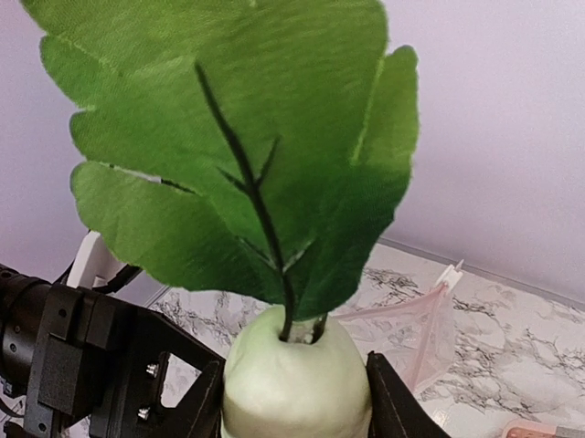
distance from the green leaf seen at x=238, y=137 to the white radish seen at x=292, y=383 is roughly 58mm
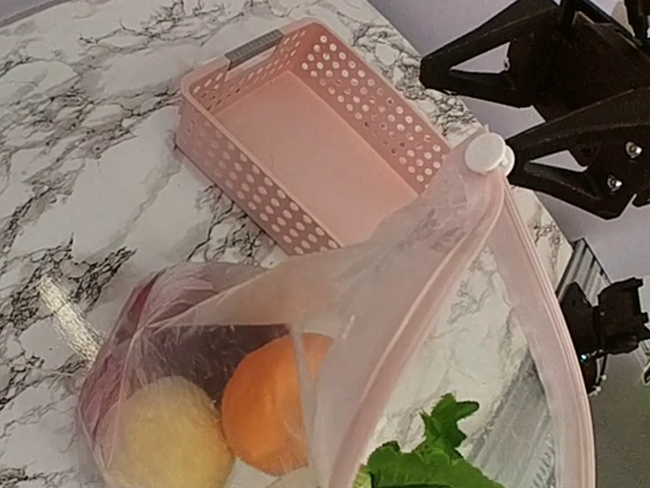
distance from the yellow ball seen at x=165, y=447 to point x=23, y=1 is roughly 519mm
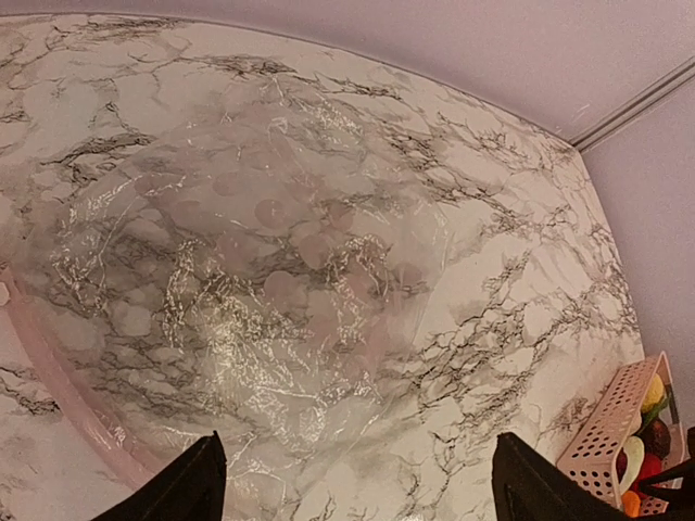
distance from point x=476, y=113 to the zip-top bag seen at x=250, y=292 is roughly 450mm
